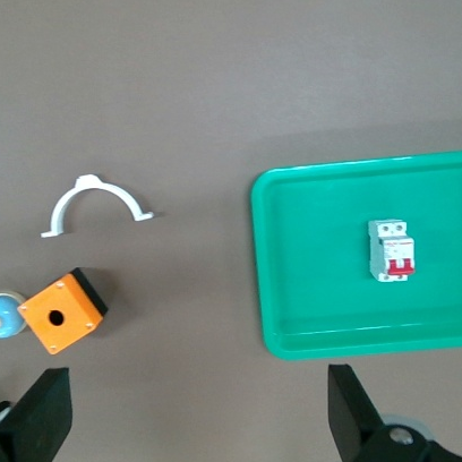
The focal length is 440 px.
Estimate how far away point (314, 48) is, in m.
0.560
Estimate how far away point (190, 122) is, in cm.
58.0
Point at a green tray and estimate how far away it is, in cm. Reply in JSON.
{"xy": [324, 308], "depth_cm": 61.5}
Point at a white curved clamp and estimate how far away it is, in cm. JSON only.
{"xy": [85, 181], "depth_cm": 58.2}
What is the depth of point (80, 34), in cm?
56.6
